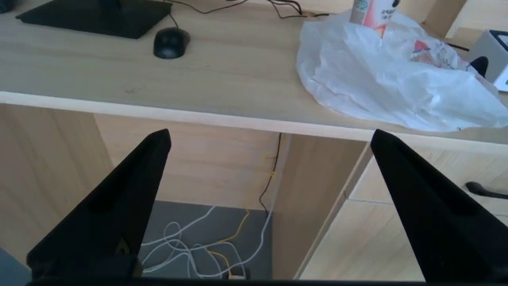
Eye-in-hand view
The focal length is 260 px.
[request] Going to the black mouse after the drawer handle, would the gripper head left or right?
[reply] left
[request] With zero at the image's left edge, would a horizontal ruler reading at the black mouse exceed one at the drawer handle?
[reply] no
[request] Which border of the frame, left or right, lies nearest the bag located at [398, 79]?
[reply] right
